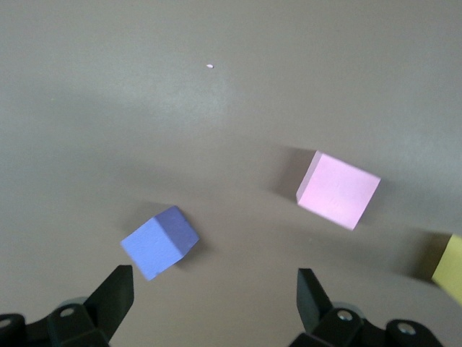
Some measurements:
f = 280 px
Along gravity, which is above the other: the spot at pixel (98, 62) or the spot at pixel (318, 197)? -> The spot at pixel (318, 197)
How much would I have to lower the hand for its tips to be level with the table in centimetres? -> ~20.6 cm
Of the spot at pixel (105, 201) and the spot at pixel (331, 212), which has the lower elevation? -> The spot at pixel (105, 201)
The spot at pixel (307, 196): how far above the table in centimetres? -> ~5.9 cm
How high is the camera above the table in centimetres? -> ~35.6 cm
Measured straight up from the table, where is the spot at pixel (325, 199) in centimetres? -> ~5.9 cm
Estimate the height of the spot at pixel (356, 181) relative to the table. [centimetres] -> ~6.0 cm
